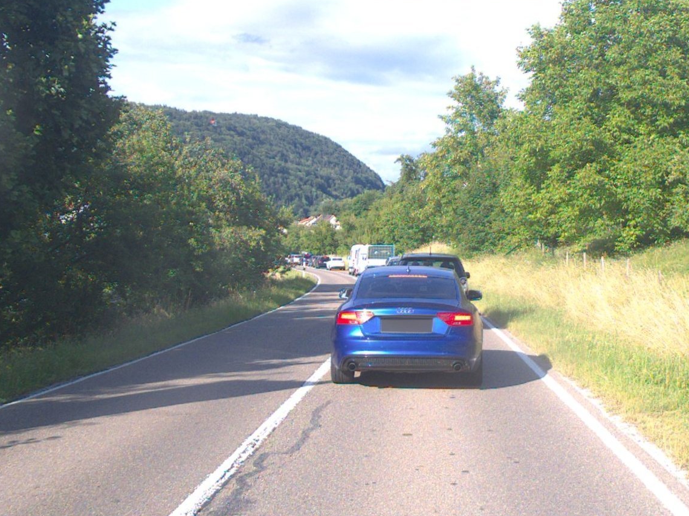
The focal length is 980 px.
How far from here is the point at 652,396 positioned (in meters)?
10.0

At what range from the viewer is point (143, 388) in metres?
11.4

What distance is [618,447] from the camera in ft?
25.1

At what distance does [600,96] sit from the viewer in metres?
38.9

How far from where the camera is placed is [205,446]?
7.86m

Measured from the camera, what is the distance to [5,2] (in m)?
12.6

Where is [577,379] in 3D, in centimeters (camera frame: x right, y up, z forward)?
(298, -149, 1227)

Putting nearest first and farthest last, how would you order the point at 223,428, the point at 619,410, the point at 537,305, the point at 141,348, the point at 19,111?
1. the point at 223,428
2. the point at 619,410
3. the point at 19,111
4. the point at 141,348
5. the point at 537,305

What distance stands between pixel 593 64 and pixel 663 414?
33645mm

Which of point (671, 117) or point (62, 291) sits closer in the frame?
point (62, 291)

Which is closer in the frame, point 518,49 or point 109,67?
point 109,67

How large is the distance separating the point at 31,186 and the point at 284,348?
4.82 meters

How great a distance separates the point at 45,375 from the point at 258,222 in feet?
97.5

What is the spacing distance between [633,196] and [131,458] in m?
32.2

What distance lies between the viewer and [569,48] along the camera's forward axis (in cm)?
3873

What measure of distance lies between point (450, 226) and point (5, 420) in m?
67.1

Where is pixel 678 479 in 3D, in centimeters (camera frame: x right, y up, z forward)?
(233, -148, 667)

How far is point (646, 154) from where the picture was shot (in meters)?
37.3

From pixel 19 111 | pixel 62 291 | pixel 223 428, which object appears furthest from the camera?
pixel 62 291

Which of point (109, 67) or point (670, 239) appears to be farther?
point (670, 239)

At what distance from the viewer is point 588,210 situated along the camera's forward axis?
3813 cm

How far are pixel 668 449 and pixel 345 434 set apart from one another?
2.70 meters

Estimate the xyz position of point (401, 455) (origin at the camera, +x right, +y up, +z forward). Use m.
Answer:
(0.44, -1.45, 7.50)
